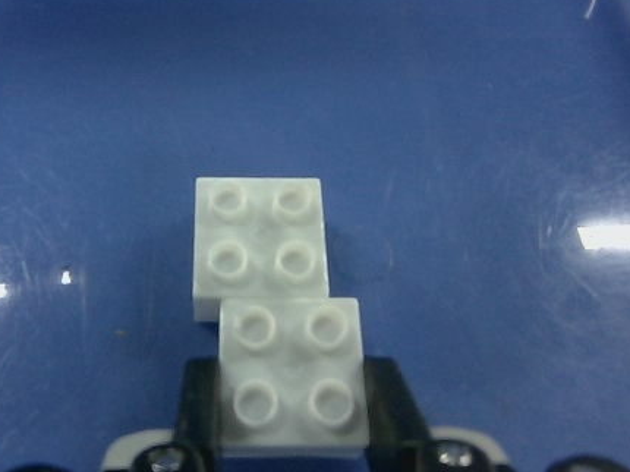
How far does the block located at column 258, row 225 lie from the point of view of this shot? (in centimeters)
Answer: 16.4 cm
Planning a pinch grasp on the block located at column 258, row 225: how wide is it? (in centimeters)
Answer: 3.1 cm
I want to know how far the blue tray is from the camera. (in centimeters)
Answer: 22.7 cm
